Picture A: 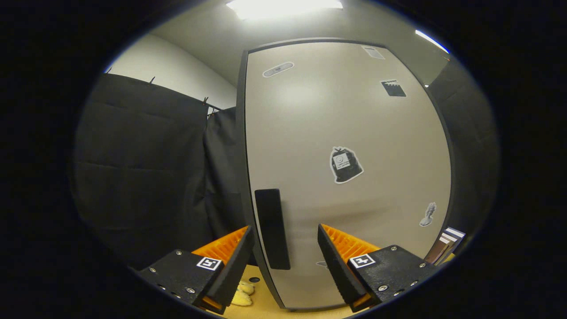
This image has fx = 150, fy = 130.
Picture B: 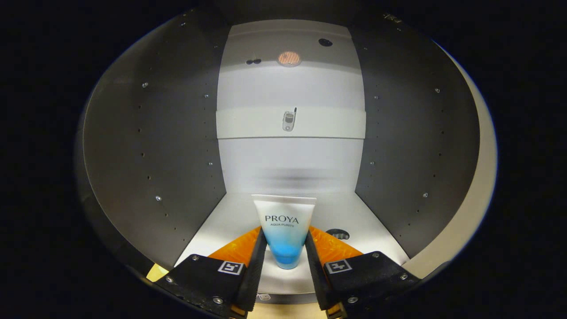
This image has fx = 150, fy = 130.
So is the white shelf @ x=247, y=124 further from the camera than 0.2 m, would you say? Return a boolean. True
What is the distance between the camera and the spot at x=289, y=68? Approximately 0.258 m.
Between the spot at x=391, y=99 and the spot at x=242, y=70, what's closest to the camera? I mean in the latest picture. The spot at x=391, y=99.
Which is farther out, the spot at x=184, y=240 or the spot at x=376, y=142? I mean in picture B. The spot at x=376, y=142.
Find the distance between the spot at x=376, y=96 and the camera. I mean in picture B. Approximately 0.229 m.
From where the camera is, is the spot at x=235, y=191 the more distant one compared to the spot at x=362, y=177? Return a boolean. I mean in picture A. True
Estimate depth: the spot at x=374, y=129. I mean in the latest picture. Approximately 0.261 m.
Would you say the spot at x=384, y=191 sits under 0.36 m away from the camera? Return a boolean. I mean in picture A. True
